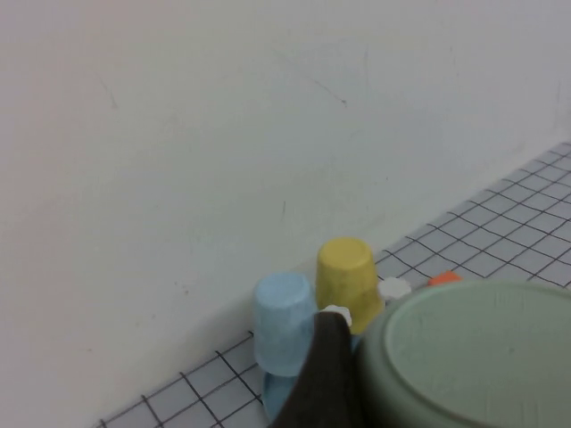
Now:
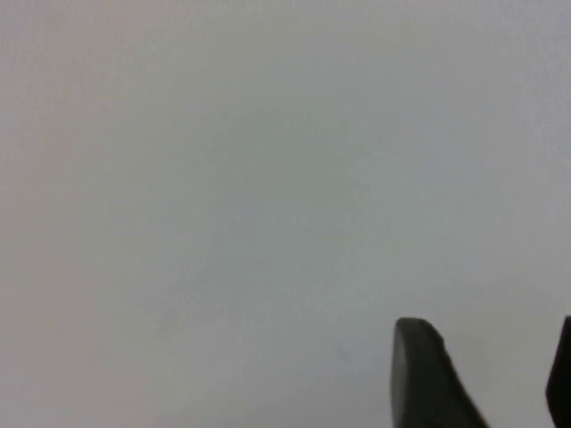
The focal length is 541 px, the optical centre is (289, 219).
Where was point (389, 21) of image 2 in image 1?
out of view
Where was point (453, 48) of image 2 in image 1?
out of view
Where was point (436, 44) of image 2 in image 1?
out of view
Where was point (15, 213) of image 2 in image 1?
out of view
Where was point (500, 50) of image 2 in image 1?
out of view
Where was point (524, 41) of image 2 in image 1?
out of view
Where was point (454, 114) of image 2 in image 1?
out of view
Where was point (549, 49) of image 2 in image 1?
out of view
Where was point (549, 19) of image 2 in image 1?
out of view
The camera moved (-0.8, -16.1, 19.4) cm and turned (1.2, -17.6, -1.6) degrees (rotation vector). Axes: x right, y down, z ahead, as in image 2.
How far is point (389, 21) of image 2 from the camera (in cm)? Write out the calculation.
In image 1: out of view, so can't triangulate
Estimated depth ≈ 28.7 cm
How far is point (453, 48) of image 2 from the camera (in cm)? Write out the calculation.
In image 1: out of view, so can't triangulate
Estimated depth ≈ 29.8 cm
